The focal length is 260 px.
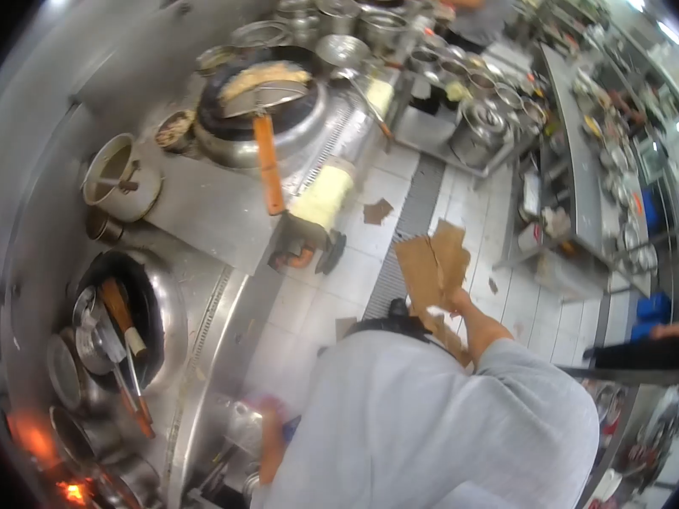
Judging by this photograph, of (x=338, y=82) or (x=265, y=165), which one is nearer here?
(x=265, y=165)

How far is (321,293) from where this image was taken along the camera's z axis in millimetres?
1533

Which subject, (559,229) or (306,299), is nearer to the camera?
(559,229)

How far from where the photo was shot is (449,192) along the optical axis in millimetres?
1699

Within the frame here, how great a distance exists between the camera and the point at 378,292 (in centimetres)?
154.0

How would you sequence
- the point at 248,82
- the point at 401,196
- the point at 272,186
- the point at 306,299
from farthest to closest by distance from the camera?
the point at 401,196
the point at 306,299
the point at 248,82
the point at 272,186

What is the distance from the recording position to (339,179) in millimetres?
801

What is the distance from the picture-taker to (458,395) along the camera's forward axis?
21.3cm

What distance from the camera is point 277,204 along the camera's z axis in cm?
54.0

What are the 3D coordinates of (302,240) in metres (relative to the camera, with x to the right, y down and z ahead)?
(-0.197, -0.077, 1.375)

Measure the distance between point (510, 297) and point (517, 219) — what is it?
0.549 meters

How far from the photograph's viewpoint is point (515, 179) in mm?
1611

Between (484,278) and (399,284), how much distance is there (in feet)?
2.024

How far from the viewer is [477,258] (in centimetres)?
161.7

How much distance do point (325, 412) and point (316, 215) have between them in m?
0.578

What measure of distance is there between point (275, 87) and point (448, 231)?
1414 mm

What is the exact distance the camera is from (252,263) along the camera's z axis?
0.742 m

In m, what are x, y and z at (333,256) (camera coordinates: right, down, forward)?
(-0.029, 0.010, 1.239)

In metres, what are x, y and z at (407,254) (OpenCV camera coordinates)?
(0.422, 0.000, 1.595)

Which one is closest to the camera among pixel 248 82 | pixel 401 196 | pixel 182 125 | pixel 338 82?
pixel 248 82

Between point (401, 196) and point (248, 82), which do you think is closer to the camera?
point (248, 82)

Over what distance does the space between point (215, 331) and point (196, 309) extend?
5.24 inches

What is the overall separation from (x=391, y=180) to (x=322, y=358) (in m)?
1.493
